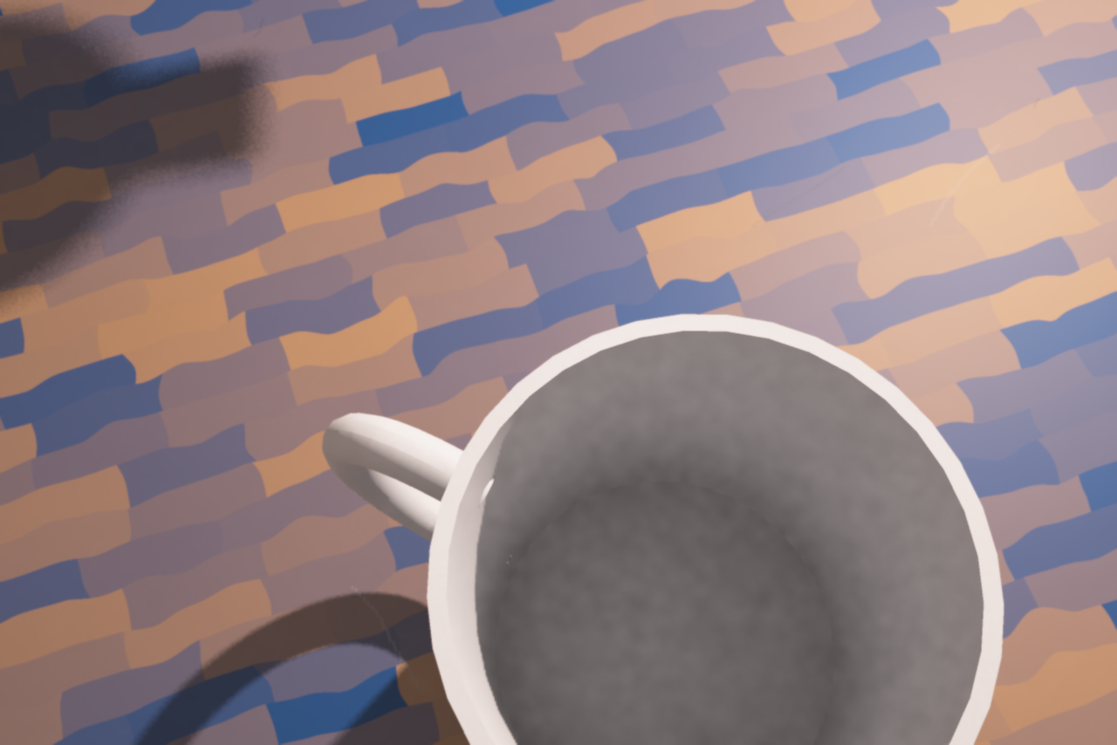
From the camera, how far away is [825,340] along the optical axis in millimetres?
293

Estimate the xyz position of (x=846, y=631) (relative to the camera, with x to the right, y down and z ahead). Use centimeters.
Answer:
(6.8, 6.1, 24.7)

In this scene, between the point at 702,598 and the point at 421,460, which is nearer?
the point at 421,460

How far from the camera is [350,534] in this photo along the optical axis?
276 mm

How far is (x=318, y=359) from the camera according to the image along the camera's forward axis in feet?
0.964

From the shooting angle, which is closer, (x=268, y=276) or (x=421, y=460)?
(x=421, y=460)

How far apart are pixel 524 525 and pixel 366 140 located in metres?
0.137

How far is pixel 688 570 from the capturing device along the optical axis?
267mm

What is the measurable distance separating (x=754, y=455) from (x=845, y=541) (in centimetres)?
2.7

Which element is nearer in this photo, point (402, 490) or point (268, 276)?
point (402, 490)

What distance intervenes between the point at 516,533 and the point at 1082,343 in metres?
0.168

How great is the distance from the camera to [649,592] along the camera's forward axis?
0.266 m

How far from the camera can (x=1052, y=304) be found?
295 millimetres

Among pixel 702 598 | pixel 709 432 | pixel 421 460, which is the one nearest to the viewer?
pixel 421 460

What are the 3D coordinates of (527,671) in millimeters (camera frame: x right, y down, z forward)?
(-8, 74, 259)

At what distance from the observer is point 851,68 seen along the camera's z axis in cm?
32.4

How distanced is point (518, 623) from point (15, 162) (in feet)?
0.677

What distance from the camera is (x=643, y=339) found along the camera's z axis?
18.1cm

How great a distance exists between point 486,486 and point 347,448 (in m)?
0.028

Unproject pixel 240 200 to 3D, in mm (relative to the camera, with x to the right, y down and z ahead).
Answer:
(-94, -51, 312)

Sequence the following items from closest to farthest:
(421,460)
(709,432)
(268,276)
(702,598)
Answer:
1. (421,460)
2. (709,432)
3. (702,598)
4. (268,276)

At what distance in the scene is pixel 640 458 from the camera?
0.253 m

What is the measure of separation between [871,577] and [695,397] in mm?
55
